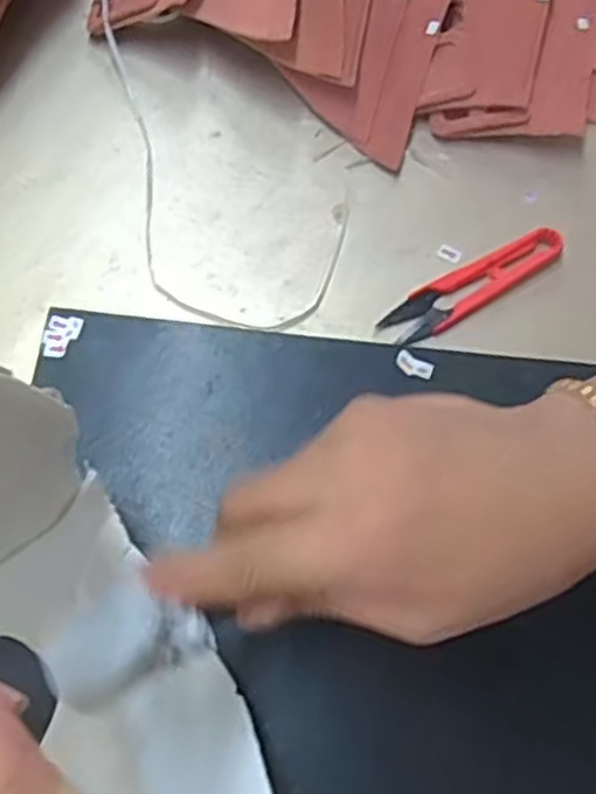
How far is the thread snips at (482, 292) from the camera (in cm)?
41.9
